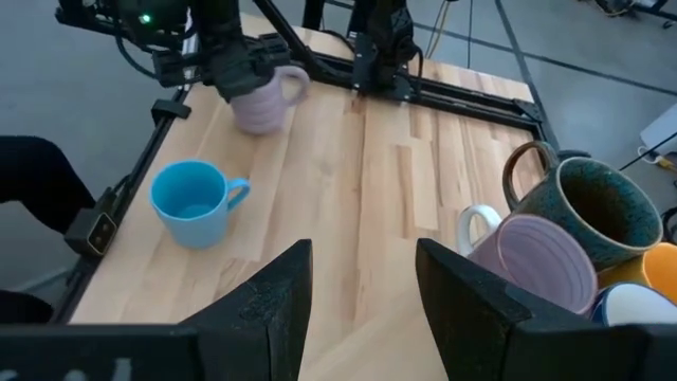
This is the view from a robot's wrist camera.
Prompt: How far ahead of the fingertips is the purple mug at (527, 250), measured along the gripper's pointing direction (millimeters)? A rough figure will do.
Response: 181mm.

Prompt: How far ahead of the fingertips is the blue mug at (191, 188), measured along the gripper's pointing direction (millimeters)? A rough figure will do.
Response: 338mm.

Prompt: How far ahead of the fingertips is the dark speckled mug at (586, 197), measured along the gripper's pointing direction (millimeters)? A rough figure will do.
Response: 235mm.

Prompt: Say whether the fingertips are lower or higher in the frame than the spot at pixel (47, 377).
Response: Higher.

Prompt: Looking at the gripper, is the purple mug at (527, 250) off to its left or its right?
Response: Right.

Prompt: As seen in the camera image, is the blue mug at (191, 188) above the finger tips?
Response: Yes.

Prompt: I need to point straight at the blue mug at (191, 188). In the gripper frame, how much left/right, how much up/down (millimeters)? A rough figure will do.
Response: Left by 206mm / down by 102mm.

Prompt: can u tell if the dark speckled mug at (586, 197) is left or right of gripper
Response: Right.

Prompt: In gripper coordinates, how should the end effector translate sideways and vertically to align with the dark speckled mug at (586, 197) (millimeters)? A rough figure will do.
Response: Right by 251mm / down by 74mm.

